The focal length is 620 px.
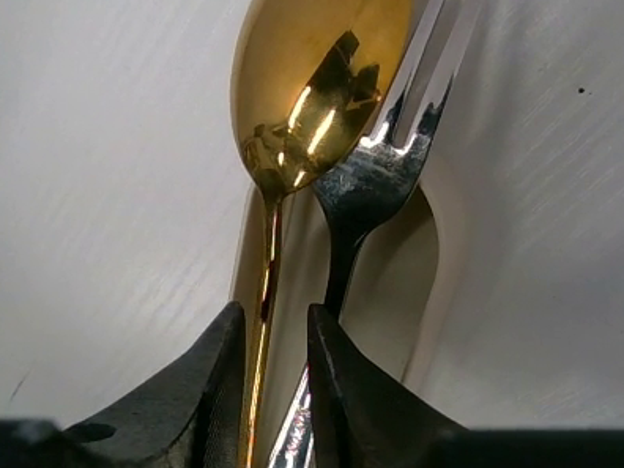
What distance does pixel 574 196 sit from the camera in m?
0.122

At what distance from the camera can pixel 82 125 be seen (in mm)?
184

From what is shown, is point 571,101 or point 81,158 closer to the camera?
point 571,101

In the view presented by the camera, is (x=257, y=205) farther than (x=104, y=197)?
No

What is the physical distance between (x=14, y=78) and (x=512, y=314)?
16.6 cm

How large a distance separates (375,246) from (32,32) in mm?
127

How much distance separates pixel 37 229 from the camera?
20.9cm

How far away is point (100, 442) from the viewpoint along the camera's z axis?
66 millimetres

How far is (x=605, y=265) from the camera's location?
12.2 cm

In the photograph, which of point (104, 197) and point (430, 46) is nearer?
point (430, 46)

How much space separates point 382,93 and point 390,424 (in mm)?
64

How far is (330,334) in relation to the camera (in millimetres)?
120

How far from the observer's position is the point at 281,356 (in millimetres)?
160

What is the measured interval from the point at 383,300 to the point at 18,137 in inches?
5.40

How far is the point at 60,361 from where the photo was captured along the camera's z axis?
0.223 meters

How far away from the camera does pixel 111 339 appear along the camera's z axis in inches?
8.04

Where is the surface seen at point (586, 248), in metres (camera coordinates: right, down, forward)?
(0.054, 0.003, 0.123)

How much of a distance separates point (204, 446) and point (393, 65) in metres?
0.076

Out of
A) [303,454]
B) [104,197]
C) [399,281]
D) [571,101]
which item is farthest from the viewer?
[104,197]

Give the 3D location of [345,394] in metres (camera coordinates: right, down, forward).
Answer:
(0.005, 0.023, 0.090)

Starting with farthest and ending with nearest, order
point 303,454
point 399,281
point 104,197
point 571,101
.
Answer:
point 104,197
point 303,454
point 399,281
point 571,101

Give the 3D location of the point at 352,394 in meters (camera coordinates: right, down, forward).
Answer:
(0.006, 0.023, 0.090)
